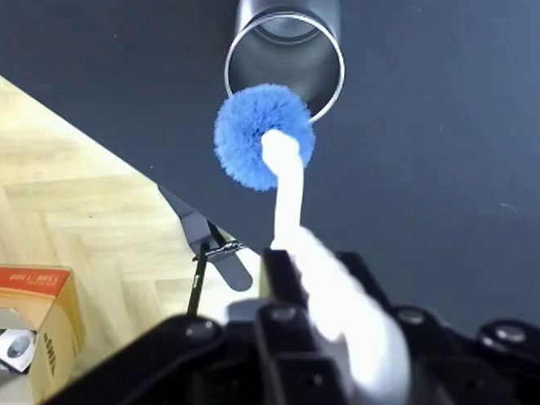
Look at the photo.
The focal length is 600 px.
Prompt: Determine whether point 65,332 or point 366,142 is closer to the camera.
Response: Point 366,142

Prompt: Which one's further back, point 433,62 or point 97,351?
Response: Point 97,351

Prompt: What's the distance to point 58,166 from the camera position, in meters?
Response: About 1.61 meters

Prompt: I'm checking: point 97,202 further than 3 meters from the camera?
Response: No

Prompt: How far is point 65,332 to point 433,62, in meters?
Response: About 1.47 meters

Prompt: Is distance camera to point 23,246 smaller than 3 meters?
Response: Yes

